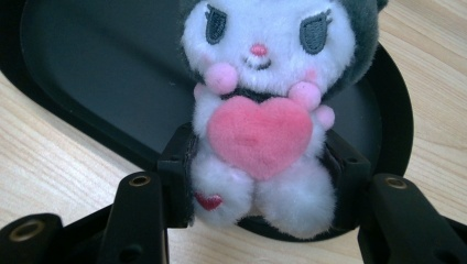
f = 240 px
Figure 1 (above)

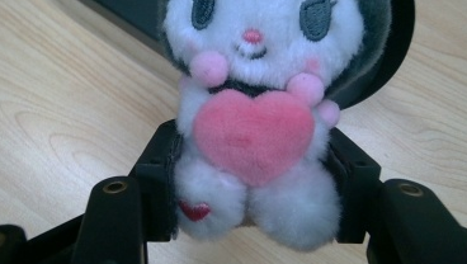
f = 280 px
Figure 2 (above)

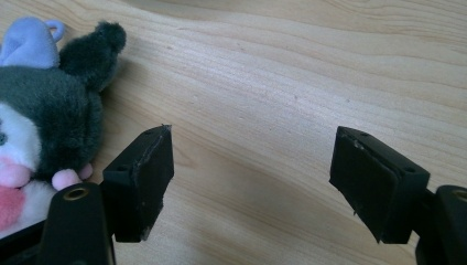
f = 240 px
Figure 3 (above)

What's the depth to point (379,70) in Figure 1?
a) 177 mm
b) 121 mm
a
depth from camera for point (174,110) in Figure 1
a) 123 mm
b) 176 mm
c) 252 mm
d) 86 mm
b
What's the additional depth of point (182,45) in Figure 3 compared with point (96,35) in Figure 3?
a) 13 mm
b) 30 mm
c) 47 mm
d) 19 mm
b
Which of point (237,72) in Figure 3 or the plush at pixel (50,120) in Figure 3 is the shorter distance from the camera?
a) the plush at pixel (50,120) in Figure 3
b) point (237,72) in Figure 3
a
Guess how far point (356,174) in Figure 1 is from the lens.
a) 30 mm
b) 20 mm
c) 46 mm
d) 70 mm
d
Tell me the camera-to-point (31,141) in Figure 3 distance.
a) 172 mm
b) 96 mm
b
